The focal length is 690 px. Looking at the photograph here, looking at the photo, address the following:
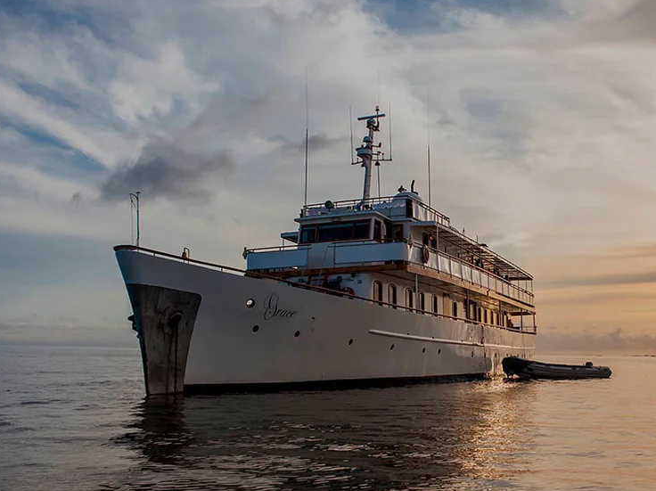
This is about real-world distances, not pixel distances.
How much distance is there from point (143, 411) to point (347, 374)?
26.5ft

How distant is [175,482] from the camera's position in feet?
27.4

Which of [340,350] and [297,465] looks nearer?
[297,465]

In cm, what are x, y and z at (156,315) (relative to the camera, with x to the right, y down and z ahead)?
(-461, 189, 1856)

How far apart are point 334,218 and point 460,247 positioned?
9540mm

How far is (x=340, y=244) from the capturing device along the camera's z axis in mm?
26356

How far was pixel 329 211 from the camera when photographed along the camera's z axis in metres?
29.5

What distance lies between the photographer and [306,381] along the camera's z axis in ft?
69.1

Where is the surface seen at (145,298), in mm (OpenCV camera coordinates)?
(-4883, 1435, 18508)

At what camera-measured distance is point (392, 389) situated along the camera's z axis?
77.4 ft

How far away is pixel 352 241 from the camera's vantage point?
88.6 ft

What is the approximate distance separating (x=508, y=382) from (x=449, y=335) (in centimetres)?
517

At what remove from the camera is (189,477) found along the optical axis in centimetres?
866

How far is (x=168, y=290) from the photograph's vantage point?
732 inches

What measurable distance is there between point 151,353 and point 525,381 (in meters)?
22.8

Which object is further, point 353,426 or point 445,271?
point 445,271

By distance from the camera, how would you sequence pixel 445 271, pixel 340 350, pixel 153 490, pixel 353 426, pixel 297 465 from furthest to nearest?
pixel 445 271
pixel 340 350
pixel 353 426
pixel 297 465
pixel 153 490

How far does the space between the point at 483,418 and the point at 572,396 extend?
10300 mm

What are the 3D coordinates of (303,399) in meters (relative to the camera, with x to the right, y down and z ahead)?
(-0.66, 4.17, 18.64)

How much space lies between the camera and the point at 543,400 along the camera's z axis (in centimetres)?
2281

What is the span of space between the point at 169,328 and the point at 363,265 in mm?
9097

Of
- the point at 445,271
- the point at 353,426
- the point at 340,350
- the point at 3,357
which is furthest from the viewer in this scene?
the point at 3,357

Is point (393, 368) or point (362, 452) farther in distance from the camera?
point (393, 368)
